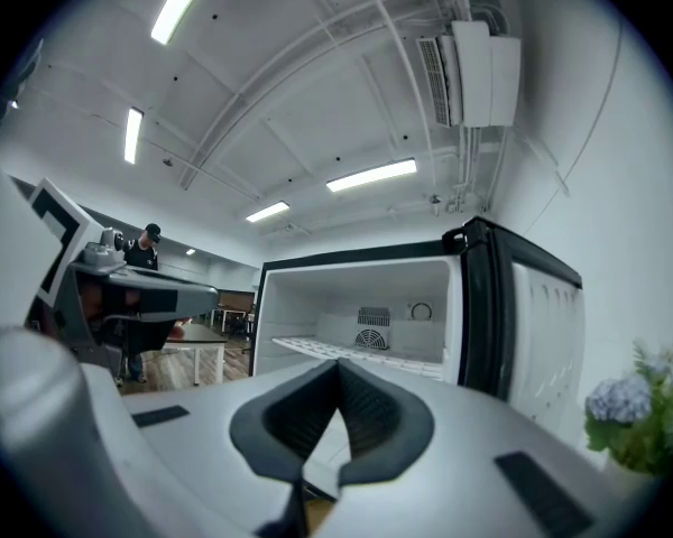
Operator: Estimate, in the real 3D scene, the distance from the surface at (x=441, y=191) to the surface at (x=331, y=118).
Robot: 203 cm
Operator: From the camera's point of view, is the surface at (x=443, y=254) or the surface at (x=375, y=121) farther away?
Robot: the surface at (x=375, y=121)
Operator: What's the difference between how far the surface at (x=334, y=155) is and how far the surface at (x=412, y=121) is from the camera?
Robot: 72 cm
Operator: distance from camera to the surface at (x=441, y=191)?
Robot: 241 cm
